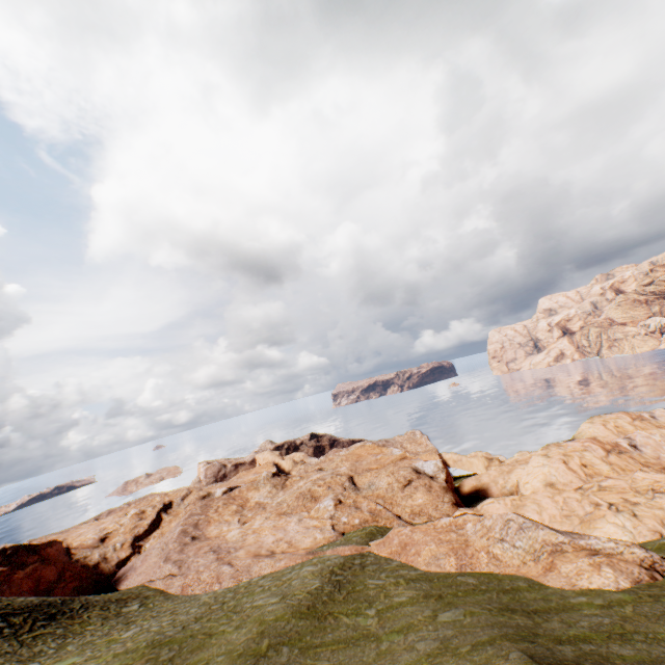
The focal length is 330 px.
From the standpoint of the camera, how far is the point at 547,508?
25266 millimetres

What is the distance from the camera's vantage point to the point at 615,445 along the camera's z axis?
33.4m

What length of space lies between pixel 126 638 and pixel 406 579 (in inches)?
681

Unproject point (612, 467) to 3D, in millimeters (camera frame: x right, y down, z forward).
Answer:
(25476, 12242, 30250)

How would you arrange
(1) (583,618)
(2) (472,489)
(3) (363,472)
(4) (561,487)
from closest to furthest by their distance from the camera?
(1) (583,618) < (4) (561,487) < (2) (472,489) < (3) (363,472)

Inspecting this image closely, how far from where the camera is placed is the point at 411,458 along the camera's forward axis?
2029 inches

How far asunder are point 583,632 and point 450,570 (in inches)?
395

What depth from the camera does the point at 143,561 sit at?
1704 inches

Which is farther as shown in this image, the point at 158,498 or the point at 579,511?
the point at 158,498

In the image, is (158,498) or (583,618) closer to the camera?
(583,618)

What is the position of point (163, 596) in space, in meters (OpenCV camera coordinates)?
(-14.63, 22.91, 28.81)

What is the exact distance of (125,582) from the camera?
3972 cm

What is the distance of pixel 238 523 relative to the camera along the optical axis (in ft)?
148

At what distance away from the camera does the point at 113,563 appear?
45.9 metres

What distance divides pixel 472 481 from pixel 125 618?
43.0 metres

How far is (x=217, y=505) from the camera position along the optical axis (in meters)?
52.2

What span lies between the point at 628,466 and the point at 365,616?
29.1 metres

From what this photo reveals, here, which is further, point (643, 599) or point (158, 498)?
point (158, 498)

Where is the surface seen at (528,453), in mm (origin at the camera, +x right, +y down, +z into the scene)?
(38584, 23846, 65500)

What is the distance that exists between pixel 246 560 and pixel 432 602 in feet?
66.6

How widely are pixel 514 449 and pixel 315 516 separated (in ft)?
185

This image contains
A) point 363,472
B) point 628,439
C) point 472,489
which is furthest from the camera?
point 363,472

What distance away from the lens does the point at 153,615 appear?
2398cm
